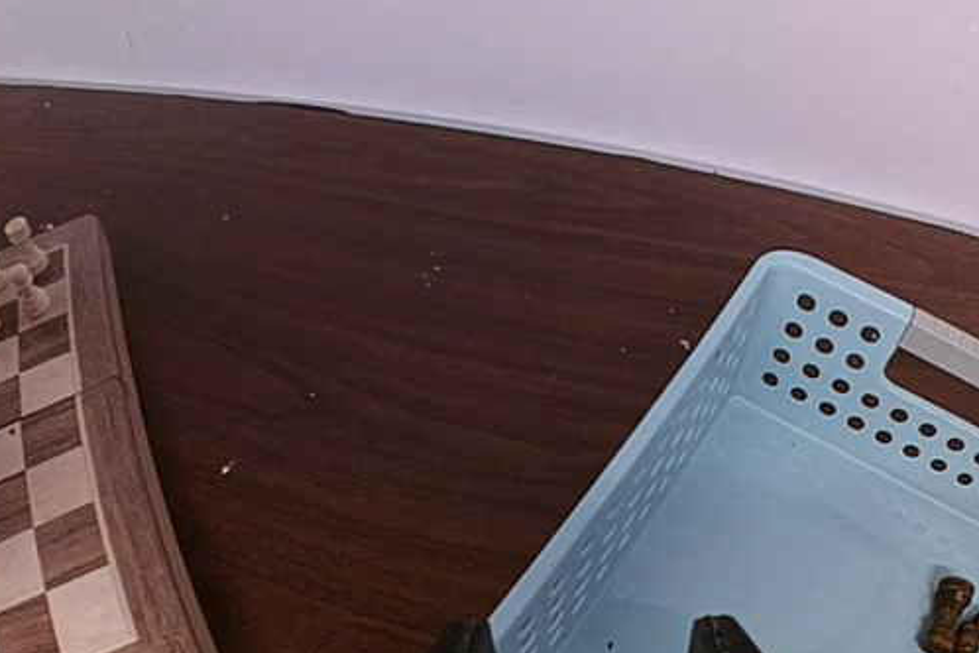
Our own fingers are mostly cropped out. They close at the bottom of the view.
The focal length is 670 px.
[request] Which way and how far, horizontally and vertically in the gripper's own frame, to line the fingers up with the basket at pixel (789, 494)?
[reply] 88 mm right, then 101 mm down
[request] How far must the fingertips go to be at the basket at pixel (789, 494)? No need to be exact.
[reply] 201 mm
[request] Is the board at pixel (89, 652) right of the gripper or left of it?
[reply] left
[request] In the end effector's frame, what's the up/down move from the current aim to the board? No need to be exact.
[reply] 93 mm down
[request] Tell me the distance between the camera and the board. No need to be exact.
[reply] 164 mm
